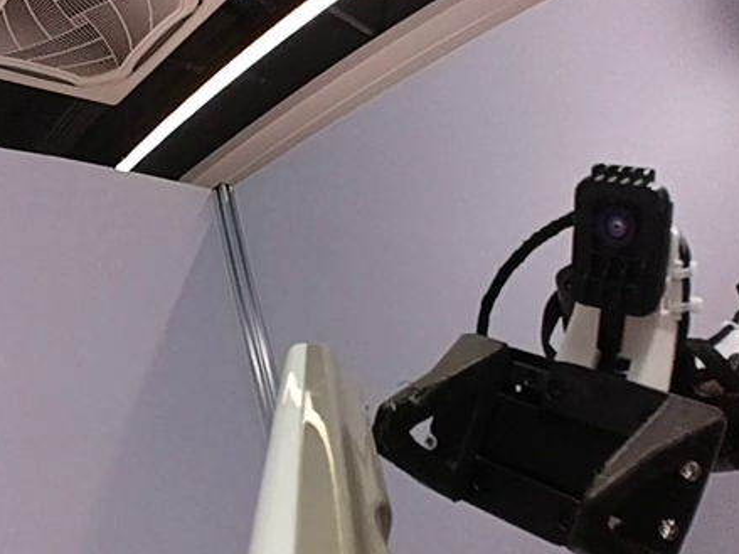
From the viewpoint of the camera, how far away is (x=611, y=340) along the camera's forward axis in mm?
213

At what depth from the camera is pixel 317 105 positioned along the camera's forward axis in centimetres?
264.7

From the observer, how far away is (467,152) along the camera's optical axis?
83.0 cm

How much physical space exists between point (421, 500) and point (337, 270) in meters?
0.396

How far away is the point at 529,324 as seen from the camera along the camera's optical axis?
0.755 metres

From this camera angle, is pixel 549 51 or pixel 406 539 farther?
pixel 406 539

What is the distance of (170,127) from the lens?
2608 mm

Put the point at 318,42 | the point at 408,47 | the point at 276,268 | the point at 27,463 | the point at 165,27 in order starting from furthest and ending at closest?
the point at 318,42
the point at 408,47
the point at 165,27
the point at 276,268
the point at 27,463

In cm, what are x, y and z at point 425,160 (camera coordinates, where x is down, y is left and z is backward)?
(-17.8, -8.6, -86.9)

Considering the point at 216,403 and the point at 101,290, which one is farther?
the point at 216,403

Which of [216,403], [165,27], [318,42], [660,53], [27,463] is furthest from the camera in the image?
[318,42]

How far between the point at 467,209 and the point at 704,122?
1.176 ft

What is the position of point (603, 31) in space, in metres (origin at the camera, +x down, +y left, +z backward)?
(-0.349, -0.330, -0.718)

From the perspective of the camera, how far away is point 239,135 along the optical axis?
9.742ft

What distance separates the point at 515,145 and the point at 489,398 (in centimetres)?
63.2

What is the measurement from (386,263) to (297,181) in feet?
0.810

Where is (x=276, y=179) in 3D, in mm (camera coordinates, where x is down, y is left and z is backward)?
(-181, 170, -1043)

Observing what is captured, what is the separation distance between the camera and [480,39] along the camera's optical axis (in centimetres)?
82.5

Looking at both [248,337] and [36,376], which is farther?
[248,337]

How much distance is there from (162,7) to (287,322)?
5.220ft

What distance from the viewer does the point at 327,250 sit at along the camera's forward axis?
3.170 feet

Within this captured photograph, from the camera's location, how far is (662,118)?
66.9 cm

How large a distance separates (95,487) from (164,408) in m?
0.178
